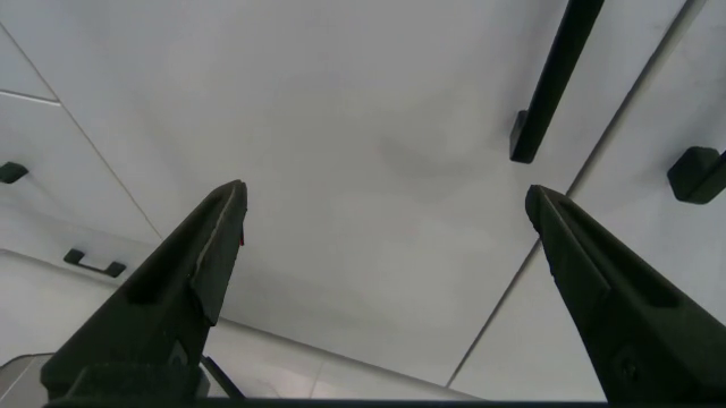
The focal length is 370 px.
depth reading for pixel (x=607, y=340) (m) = 0.086
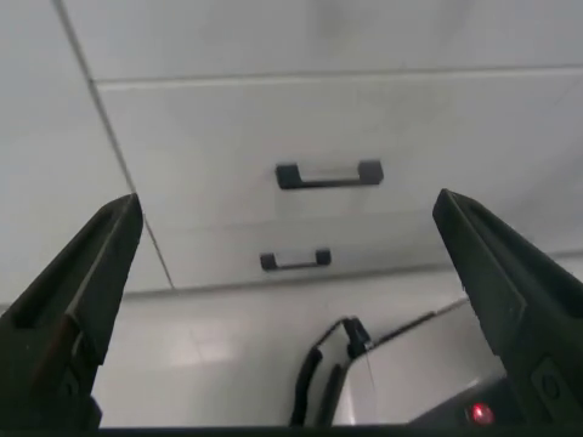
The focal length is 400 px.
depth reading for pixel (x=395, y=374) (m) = 0.463
